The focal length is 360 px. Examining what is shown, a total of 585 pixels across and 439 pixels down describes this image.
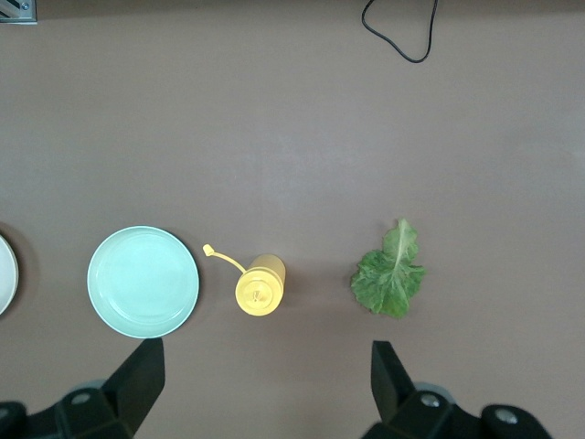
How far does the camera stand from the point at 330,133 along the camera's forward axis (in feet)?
2.031

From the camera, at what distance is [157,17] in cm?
61.9

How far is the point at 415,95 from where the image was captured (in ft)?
2.007

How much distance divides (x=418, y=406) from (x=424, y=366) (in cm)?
60.3

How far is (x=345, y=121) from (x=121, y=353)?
1.921 ft

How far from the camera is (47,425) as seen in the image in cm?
10.0

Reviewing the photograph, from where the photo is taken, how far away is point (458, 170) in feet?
2.019

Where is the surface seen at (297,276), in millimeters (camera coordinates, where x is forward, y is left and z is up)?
(632, -5, -99)

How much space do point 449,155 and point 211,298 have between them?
491mm

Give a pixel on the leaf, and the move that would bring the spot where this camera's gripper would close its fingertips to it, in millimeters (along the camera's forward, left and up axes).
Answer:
[390,274], offset (442, -175, -32)

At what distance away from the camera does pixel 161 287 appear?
631 millimetres

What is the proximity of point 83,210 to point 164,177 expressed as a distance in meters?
0.161

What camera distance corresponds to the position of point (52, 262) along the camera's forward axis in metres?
0.644

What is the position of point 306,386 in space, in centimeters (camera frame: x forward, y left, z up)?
(64.0, -2.1, -30.0)

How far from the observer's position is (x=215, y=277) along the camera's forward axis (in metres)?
0.636
